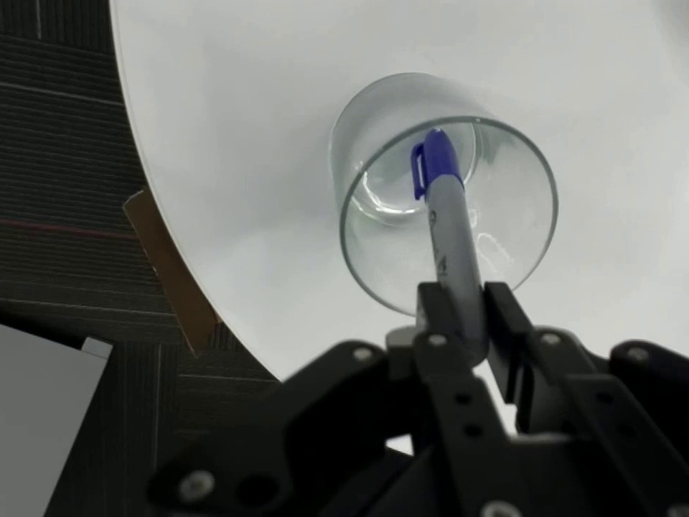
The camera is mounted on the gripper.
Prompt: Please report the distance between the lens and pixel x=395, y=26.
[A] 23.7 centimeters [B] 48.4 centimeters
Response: A

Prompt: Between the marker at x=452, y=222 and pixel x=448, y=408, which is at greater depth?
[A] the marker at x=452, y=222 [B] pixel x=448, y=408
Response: A

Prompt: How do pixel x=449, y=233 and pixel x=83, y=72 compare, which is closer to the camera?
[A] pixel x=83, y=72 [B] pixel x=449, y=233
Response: B

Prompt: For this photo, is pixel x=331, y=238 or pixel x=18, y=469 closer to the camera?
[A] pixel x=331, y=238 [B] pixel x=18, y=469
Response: A

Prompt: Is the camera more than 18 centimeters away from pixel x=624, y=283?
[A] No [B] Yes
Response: B

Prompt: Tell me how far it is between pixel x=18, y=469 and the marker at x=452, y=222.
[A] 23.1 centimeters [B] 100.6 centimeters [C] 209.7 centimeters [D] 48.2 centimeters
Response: B

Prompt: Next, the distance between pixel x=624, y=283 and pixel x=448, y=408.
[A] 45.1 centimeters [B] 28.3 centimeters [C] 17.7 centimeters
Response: B

